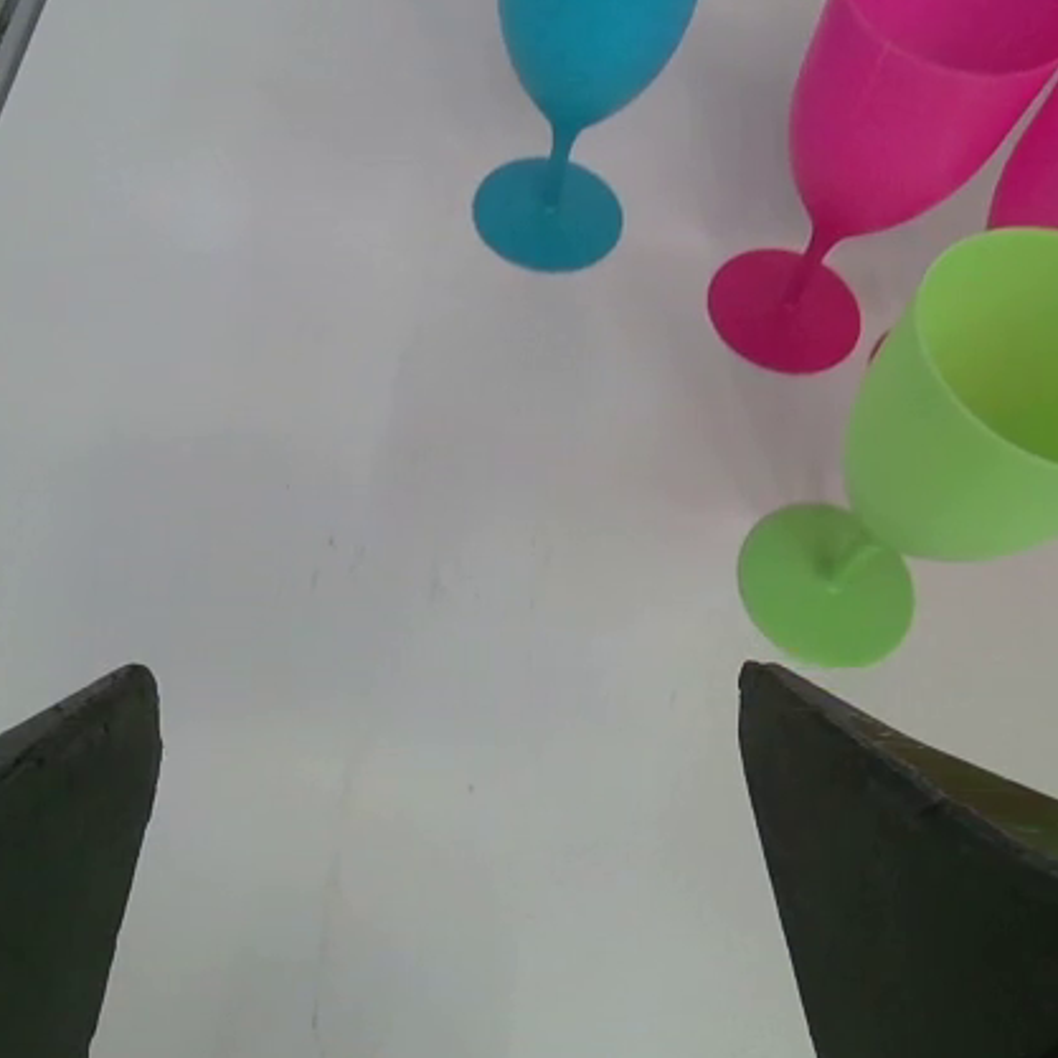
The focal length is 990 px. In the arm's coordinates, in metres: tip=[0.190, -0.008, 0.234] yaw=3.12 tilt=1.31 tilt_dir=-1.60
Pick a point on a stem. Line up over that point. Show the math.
Stem: at (564, 135)
Where the gripper would land: (428, 884)
Gap right in the image: about 0.056 m
Gap up in the image: about 0.307 m
Image right, in the arm's axes = (cos(yaw), sin(yaw)) = (cos(3.12), sin(3.12)) = (-1.000, 0.022)
Image up, in the arm's axes = (-sin(yaw), cos(yaw)) = (-0.022, -1.000)
Move = gap right * image right + gap up * image up = 0.056 * (-1.000, 0.022) + 0.307 * (-0.022, -1.000) = (-0.063, -0.306) m
Target = tip + move = (0.190, -0.008) + (-0.063, -0.306) = (0.127, -0.314) m
Distance to move = sqrt((-0.063)^2 + (-0.306)^2) = 0.312 m
Lined up before the move (within 0.02 m)? 0.312 >= 0.02, so no
